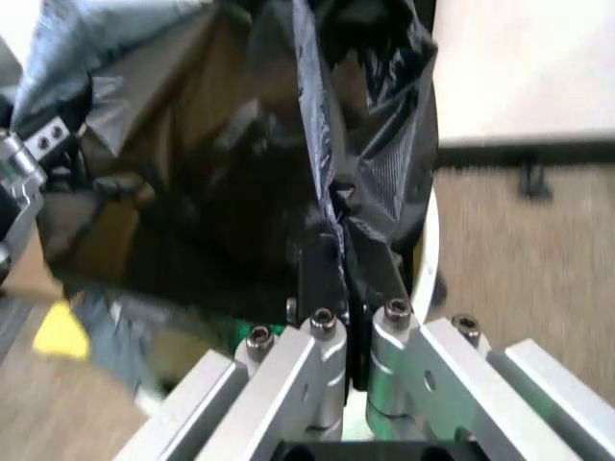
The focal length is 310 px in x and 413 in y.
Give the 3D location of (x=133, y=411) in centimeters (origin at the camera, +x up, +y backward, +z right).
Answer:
(-22.0, -51.0, -28.3)

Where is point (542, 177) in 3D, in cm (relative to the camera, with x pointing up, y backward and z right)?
(7.7, -56.1, 43.1)

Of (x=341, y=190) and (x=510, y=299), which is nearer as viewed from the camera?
(x=341, y=190)

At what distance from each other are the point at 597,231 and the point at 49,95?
0.701 meters

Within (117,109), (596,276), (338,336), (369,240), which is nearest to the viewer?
(338,336)

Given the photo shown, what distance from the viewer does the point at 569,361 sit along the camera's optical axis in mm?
420

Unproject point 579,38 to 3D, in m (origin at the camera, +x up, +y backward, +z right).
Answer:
(0.222, -0.470, 0.417)

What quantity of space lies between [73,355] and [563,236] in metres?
0.874

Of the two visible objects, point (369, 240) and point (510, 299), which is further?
point (510, 299)

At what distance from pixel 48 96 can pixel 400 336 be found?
0.246 metres

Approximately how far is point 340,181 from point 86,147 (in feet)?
0.624

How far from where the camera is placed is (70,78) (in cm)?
20.7

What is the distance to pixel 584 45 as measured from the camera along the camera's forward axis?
474mm

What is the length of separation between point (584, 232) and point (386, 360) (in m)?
0.590

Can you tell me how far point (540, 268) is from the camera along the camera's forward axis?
1.596ft

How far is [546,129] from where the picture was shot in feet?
1.878

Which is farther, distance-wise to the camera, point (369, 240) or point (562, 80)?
point (562, 80)

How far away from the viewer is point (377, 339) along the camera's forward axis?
89 mm

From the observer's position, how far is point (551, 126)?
0.568 meters

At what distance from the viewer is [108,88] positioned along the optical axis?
21.2 centimetres

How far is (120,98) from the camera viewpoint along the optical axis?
21.2 centimetres

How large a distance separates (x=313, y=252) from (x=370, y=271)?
2.3 centimetres

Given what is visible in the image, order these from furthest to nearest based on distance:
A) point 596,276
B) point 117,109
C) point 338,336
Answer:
point 596,276 > point 117,109 > point 338,336
